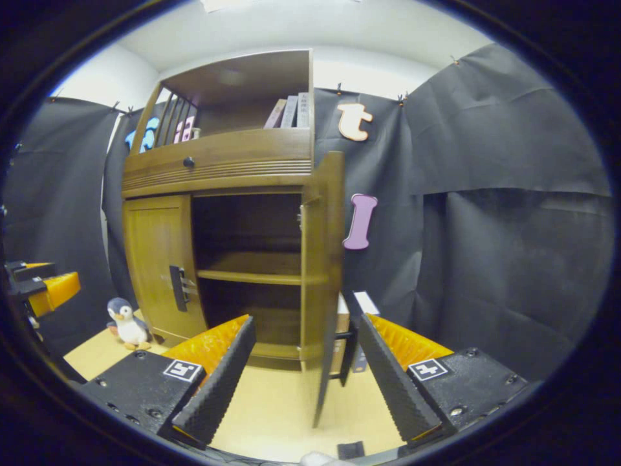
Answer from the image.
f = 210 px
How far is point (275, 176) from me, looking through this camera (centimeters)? 40.7 cm.
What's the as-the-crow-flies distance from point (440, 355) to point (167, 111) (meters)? 1.003 m.
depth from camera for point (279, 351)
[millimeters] 514 mm.
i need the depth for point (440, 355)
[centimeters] 7.4 cm.
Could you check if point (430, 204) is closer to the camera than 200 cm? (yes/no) Yes.
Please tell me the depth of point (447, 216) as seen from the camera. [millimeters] 722 mm.
